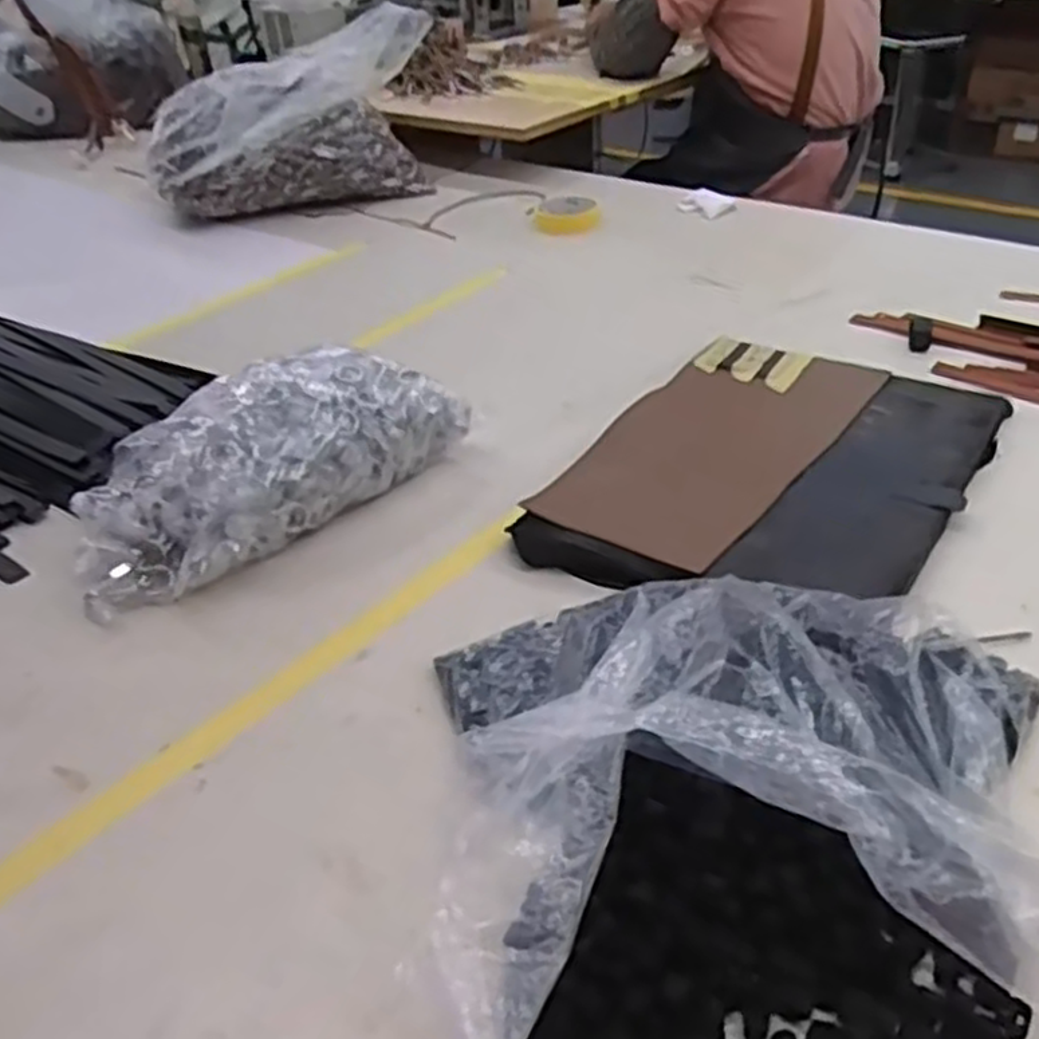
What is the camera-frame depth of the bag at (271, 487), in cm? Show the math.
Edge pixels: (84, 605), (461, 400)
True span across the view ≈ 31.2 cm
Apparent span = √((461 - 84)² + (605 - 400)²) = 429 px
Focal length ≈ 930 px
Depth = focal length × true span / apparent span = 930 × 31.2 / 429 = 67.6 cm
